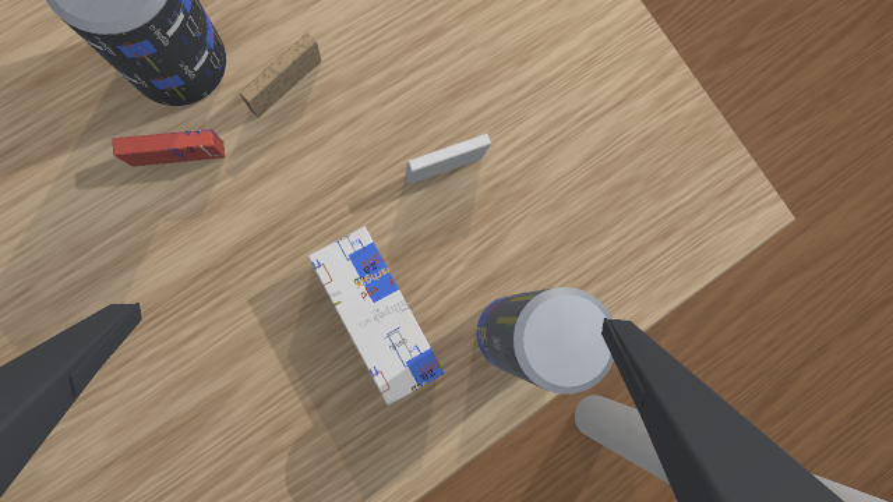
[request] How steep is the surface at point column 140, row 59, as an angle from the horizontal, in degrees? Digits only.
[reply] 90
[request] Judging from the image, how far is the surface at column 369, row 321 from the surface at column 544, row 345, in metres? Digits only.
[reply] 0.125
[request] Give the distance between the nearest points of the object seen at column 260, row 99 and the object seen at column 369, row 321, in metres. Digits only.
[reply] 0.107
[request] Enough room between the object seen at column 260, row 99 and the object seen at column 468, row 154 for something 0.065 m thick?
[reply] yes
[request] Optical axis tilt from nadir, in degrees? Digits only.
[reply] 8
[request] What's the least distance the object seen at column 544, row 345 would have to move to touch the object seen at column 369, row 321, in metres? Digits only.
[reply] 0.031
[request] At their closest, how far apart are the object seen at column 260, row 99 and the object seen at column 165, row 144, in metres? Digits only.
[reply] 0.028
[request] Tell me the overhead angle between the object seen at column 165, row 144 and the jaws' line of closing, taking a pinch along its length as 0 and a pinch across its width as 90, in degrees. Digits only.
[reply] 9
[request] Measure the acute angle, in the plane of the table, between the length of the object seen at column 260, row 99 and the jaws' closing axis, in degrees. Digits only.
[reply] 47
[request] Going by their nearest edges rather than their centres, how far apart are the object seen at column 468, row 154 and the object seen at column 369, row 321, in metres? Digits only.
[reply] 0.046
